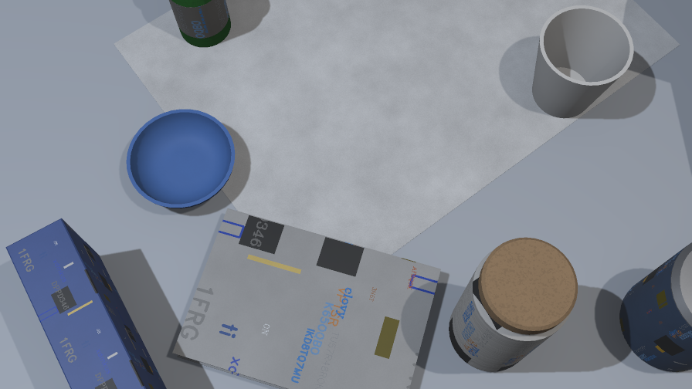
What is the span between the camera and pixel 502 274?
460mm

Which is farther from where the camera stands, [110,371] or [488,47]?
[488,47]

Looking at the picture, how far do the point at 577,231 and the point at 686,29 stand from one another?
8.85 inches

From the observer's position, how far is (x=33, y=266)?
521 mm

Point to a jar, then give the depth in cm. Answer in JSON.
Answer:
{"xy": [513, 304], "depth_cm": 45.3}

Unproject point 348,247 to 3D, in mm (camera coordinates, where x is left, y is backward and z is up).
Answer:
(-2, -601, -41)

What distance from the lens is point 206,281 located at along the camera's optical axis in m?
0.591

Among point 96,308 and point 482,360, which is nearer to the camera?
point 96,308

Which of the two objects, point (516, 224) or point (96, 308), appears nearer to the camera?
point (96, 308)

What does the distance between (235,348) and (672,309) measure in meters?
0.304

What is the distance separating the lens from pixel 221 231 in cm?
60.6

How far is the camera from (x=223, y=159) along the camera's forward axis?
0.637m

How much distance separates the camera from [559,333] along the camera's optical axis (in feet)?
1.948

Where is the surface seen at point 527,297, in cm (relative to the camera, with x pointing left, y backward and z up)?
(-10.7, -45.5, -6.1)

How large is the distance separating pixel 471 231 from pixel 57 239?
0.313 metres

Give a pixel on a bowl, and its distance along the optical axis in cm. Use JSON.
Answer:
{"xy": [181, 158], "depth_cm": 64.3}

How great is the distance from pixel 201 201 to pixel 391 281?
0.527ft

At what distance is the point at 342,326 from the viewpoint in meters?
0.578

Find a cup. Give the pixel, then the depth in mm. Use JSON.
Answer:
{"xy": [578, 56], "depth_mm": 658}

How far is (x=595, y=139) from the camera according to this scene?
2.146 feet

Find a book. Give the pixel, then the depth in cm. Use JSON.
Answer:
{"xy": [306, 309], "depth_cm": 58.3}
